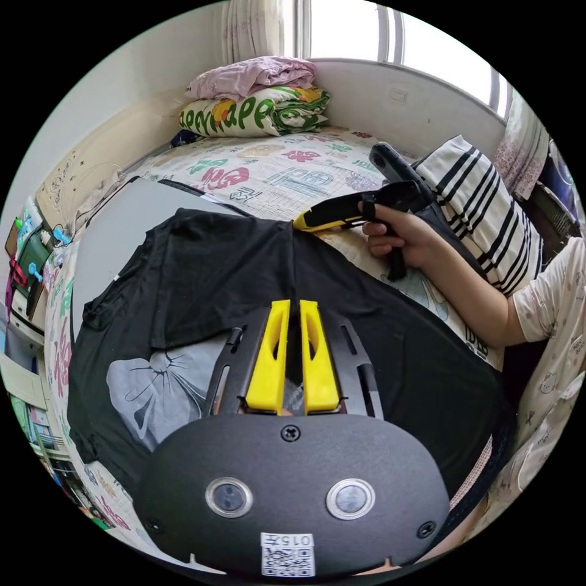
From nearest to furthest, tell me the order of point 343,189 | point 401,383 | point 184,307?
point 401,383, point 184,307, point 343,189

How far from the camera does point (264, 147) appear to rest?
2.484 ft

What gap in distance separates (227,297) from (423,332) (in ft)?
1.15

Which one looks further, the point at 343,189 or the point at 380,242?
the point at 343,189

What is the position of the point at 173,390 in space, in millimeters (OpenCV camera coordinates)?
(-198, 149, 212)

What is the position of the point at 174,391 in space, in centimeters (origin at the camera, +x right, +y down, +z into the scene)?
(-19.5, 14.9, 21.2)

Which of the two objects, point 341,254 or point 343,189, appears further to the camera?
point 343,189

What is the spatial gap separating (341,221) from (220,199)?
1.267ft

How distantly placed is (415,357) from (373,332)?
0.09 metres

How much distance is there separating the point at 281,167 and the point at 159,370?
757 mm

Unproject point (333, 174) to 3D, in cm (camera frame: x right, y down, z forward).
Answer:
(14.6, -47.0, 53.8)

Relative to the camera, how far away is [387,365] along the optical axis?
0.23 meters

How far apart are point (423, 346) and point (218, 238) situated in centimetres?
45.5

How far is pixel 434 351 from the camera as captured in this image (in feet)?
0.77

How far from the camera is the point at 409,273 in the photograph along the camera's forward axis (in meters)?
0.32

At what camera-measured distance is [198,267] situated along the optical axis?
0.31m

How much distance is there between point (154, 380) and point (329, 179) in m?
0.74

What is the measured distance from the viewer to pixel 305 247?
0.33 metres

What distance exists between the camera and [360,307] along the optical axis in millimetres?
272

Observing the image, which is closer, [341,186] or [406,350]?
[406,350]

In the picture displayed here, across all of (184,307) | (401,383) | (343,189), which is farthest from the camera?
(343,189)

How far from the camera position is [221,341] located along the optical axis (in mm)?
250

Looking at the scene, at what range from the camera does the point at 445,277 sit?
274mm
